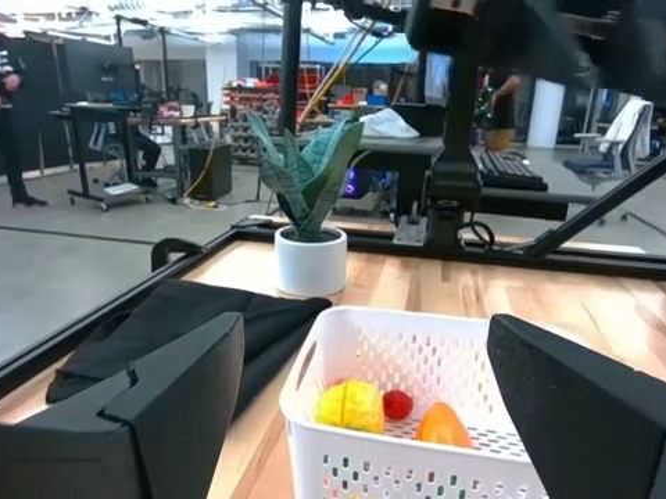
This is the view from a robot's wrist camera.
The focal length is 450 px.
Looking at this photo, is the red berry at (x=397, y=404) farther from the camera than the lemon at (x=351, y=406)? yes
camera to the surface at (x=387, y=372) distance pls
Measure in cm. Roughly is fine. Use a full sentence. The estimated depth of the surface at (x=387, y=372) from the camera is 41 cm.
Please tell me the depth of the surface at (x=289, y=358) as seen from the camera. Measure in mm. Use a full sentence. The surface at (x=289, y=358) appears at a camera distance of 507 mm.
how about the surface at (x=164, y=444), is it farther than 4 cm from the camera yes
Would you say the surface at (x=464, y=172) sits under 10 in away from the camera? no
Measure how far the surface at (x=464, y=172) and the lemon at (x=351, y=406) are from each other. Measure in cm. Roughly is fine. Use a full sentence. The direct distance between the surface at (x=464, y=172) and the lemon at (x=351, y=406) works out to 47 cm.
